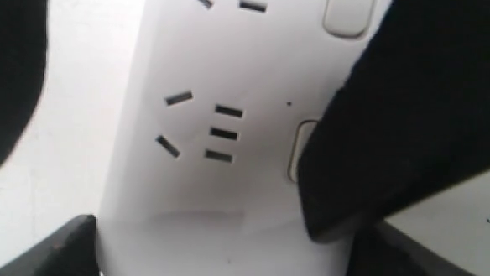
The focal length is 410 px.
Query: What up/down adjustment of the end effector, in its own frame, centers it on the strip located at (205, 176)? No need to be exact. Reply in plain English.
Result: 1 inch up in the wrist view.
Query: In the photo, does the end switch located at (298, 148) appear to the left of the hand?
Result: nope
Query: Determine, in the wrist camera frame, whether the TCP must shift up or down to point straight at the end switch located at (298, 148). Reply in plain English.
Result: It's up.
